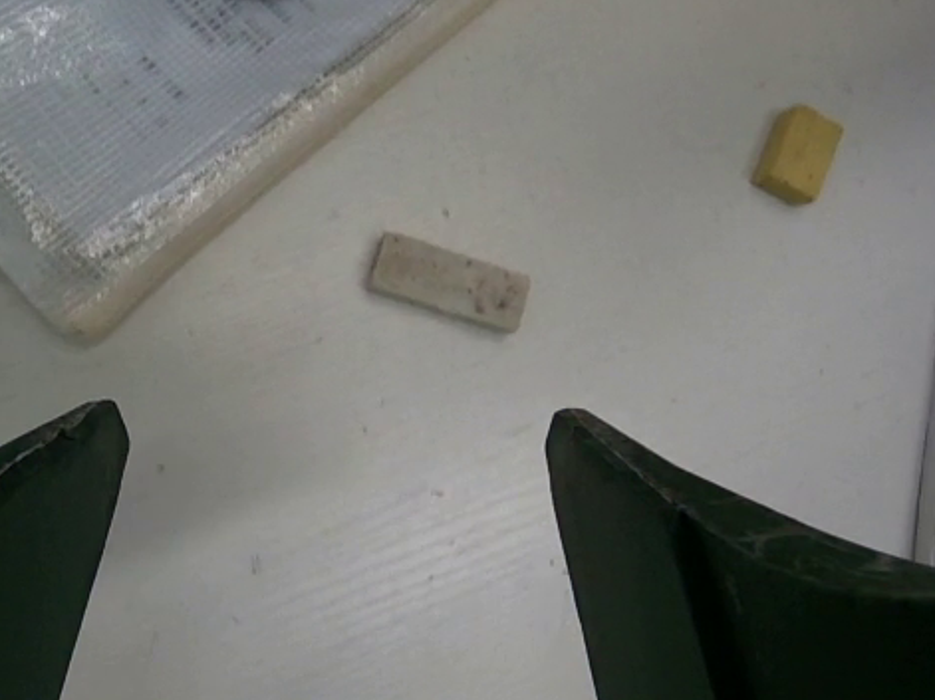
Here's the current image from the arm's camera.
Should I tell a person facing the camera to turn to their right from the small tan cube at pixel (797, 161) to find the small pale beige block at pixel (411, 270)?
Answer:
yes
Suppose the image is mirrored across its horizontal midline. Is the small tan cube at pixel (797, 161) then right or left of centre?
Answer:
right
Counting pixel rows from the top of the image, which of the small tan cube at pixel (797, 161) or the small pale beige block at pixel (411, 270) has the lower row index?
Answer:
the small tan cube
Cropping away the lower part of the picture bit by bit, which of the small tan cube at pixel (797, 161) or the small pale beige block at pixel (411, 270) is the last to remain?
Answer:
the small tan cube
